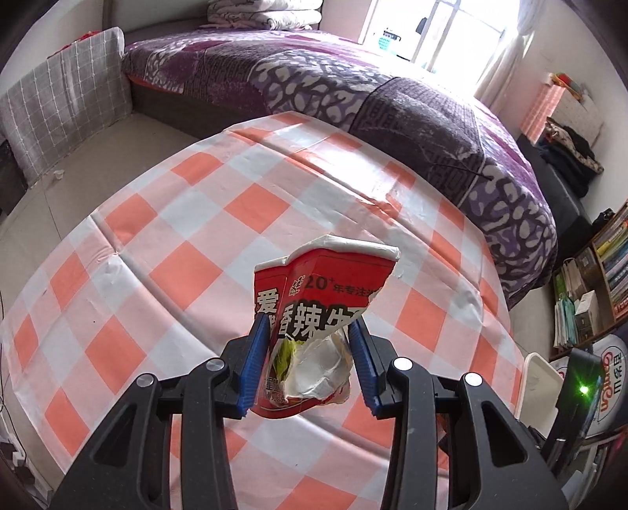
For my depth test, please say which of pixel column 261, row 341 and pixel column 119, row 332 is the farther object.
pixel column 119, row 332
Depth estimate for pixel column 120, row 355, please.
15.8 cm
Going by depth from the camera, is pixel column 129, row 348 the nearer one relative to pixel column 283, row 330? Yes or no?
no
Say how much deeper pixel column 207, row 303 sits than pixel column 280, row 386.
11.5 cm
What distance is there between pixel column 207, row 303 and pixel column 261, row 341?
13.4 cm
